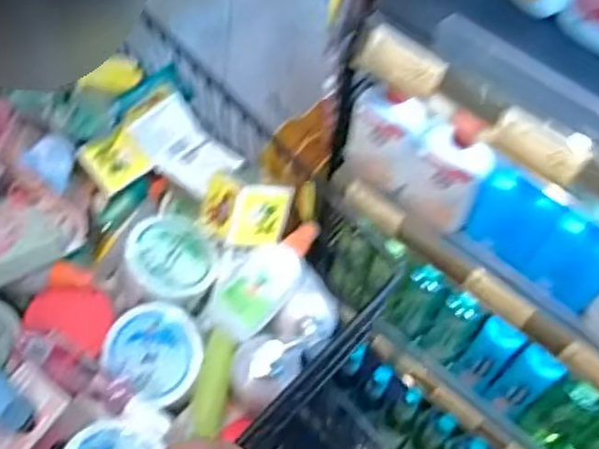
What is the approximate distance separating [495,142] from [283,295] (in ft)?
0.798

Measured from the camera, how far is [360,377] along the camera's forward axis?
3.630 feet

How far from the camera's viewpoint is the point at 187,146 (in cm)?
78.7

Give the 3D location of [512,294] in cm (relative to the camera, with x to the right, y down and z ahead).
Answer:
(20.5, 6.8, 71.3)

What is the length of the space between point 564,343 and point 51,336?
1.587 feet

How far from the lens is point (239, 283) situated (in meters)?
0.665

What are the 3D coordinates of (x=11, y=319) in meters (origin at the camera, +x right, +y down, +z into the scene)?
(-0.282, 0.093, 0.684)

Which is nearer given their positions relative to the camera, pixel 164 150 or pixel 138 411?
pixel 138 411

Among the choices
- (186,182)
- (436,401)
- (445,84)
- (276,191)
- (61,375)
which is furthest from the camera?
(436,401)

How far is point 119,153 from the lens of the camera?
774 millimetres

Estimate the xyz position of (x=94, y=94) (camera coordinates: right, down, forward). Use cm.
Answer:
(-23.7, -15.0, 81.6)

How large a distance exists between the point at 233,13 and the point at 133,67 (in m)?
1.388

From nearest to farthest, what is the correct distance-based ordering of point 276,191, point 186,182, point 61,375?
point 61,375 < point 276,191 < point 186,182

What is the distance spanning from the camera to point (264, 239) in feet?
2.386

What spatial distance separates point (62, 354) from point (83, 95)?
320 mm

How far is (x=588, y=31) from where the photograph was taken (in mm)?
563

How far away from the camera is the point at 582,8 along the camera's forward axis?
21.88 inches

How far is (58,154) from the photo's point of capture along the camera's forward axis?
0.745m

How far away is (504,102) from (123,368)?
400 millimetres

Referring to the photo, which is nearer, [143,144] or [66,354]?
[66,354]

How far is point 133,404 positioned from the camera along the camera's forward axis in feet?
2.075

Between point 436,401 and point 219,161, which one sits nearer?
point 219,161

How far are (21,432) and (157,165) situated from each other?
0.322 metres
